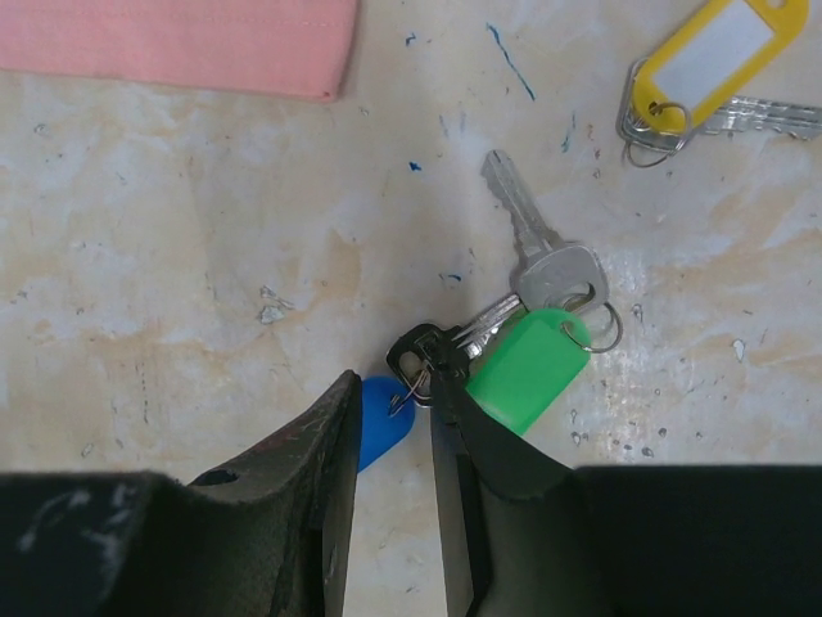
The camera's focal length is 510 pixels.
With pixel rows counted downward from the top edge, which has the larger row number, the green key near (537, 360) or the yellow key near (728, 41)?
the green key
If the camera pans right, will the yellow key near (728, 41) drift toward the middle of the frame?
yes
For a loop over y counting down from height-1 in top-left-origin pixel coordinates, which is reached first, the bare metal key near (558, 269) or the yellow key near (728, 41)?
the bare metal key
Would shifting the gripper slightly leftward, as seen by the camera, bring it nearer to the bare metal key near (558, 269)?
no
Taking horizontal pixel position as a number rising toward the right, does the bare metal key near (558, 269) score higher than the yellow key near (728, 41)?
no
